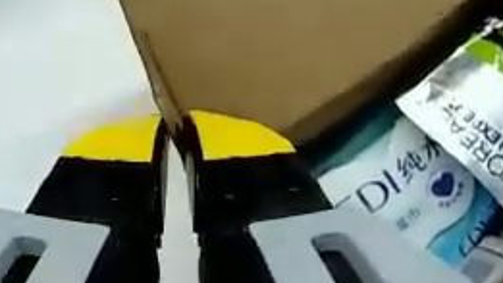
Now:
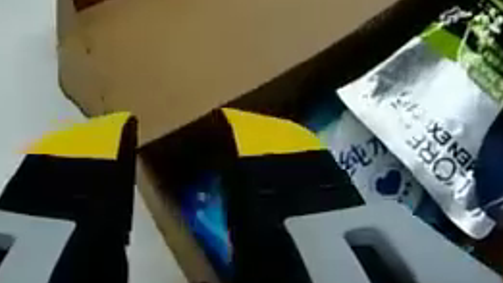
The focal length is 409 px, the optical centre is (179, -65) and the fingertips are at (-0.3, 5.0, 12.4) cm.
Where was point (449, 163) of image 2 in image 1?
[501, 159]
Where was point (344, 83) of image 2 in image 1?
[402, 92]
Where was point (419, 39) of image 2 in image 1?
[462, 49]
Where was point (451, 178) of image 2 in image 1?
out of view
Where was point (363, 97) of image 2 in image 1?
[418, 103]
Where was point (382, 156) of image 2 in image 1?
[436, 160]
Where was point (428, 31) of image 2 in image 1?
[470, 41]
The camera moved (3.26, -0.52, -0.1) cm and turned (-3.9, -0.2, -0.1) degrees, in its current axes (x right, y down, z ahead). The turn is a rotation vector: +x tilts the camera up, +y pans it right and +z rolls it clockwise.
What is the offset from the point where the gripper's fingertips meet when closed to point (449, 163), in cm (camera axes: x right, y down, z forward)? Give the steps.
In image 1: (501, 159)
Lens distortion: too large to triangulate
Estimated depth ≈ 14.1 cm
Right of the camera ≈ 13.0 cm
Down from the camera ≈ 10.9 cm
Offset = (right, down, depth) - fingertips = (13.0, 10.9, 14.1) - (-0.3, 5.0, 12.4) = (13.3, 5.9, 1.7) cm
Between the fingers? no
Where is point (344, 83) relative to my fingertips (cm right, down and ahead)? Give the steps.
In image 1: (402, 92)
Lens distortion: too large to triangulate
Estimated depth ≈ 20.3 cm
Right of the camera ≈ 9.1 cm
Down from the camera ≈ 8.2 cm
Offset = (right, down, depth) - fingertips = (9.1, 8.2, 20.3) - (-0.3, 5.0, 12.4) = (9.4, 3.2, 7.9) cm
Between the fingers? no
